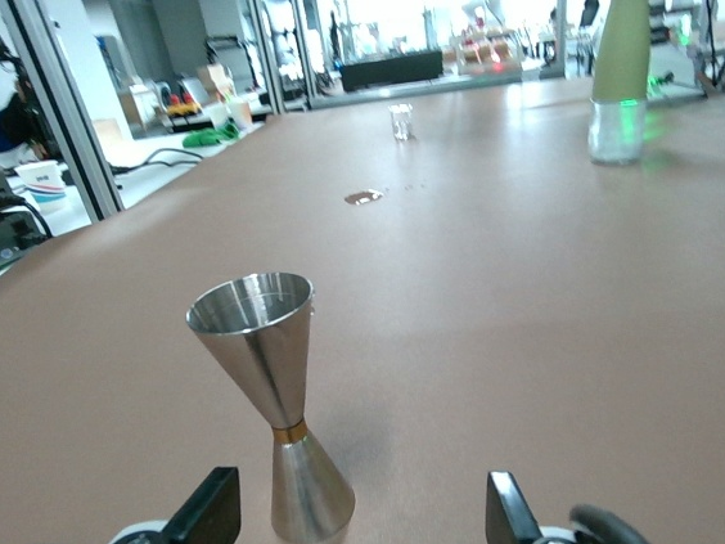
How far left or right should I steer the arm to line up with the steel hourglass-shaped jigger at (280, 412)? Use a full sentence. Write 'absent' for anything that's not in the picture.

Seen from the wrist camera, the steel hourglass-shaped jigger at (280, 412) is offset from the fingertips by 35 mm to the left.

